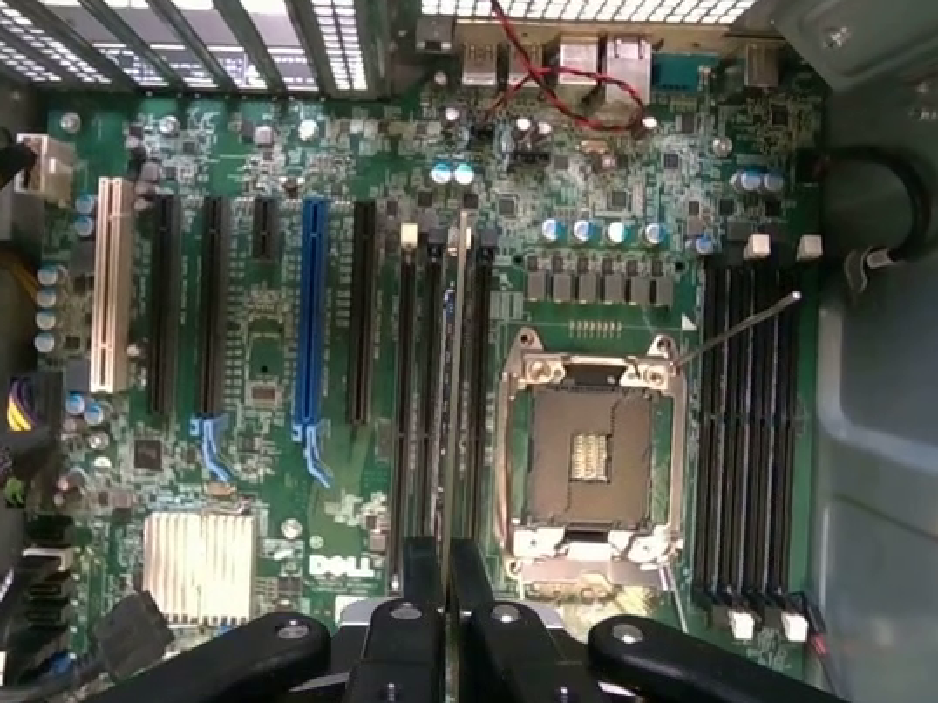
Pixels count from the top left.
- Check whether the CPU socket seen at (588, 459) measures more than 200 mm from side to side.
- no
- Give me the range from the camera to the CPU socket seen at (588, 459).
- 28.2 cm
